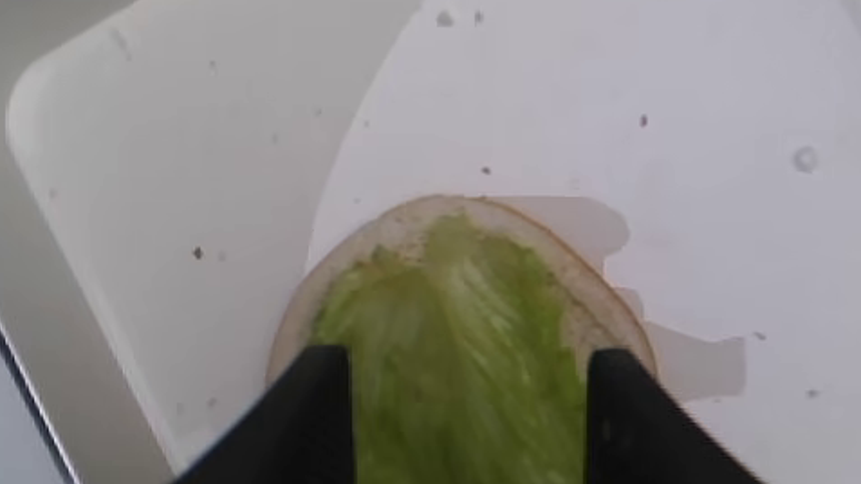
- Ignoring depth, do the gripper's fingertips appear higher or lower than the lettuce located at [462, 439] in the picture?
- higher
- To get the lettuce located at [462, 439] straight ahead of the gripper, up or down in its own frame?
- down
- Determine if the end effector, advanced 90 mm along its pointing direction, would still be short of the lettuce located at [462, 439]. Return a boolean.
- false
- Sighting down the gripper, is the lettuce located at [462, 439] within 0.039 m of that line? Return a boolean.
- false
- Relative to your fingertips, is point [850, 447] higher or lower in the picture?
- lower
